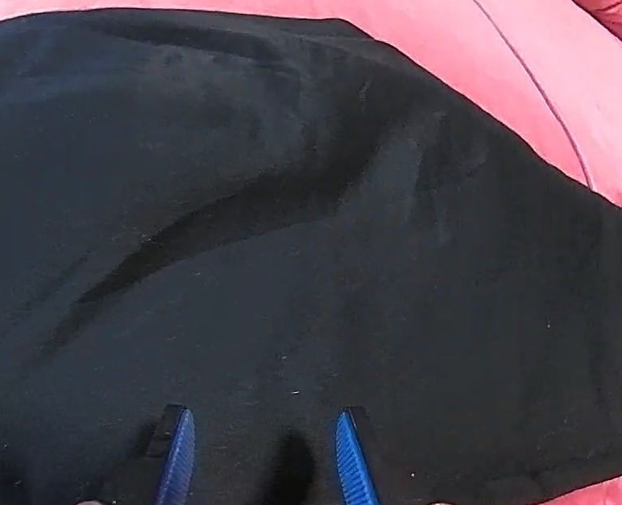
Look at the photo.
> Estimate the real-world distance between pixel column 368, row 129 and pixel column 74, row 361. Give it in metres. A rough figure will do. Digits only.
0.16
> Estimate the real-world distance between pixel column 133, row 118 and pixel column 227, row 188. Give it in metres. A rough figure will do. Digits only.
0.05
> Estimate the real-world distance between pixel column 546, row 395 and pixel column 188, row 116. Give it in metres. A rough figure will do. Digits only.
0.20
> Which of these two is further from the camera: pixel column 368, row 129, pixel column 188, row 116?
pixel column 368, row 129
